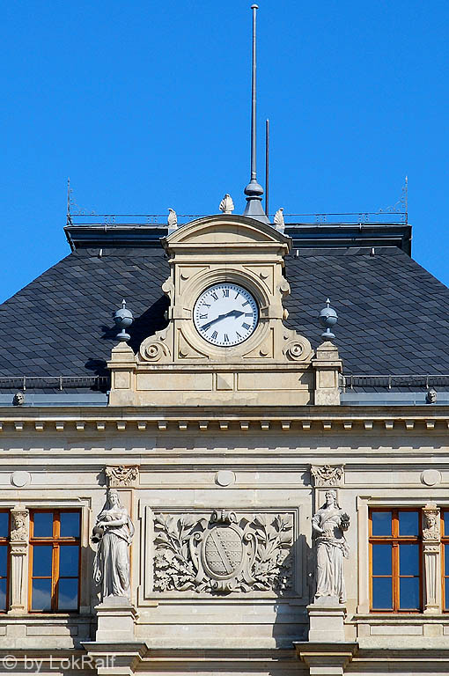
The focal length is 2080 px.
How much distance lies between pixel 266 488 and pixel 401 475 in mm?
2823

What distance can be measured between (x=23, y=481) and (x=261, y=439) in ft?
16.5

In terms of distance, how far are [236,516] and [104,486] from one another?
282 centimetres

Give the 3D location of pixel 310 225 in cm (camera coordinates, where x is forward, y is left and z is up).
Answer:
(4922, -204, 266)

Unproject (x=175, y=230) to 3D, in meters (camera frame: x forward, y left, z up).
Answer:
(44.47, 1.05, 2.31)

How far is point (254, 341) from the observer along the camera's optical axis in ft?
143

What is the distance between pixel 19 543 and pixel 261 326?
676 centimetres

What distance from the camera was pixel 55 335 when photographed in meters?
45.8

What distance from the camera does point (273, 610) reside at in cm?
4238

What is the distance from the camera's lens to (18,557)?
4281cm

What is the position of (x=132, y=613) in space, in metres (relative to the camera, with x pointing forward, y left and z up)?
(41.94, 1.86, -5.58)

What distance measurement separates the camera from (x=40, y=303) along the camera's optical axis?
47.1 m

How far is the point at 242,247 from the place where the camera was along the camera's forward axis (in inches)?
1725

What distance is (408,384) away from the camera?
43.8 meters

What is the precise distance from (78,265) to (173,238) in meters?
5.40

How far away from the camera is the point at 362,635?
42.1 meters

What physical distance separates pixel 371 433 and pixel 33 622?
799 centimetres

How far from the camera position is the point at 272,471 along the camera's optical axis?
4312 centimetres
